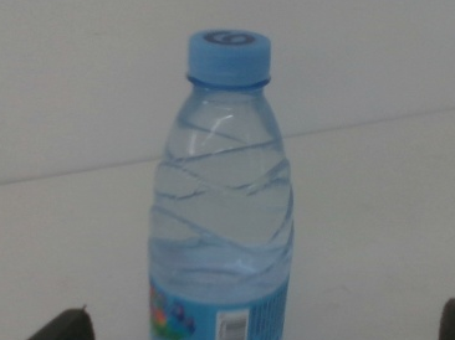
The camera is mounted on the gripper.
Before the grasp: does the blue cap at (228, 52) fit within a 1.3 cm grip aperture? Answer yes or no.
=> no
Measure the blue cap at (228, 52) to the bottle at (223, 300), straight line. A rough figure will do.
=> 0.10 m
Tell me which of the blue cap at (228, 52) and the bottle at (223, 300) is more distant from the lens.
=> the bottle
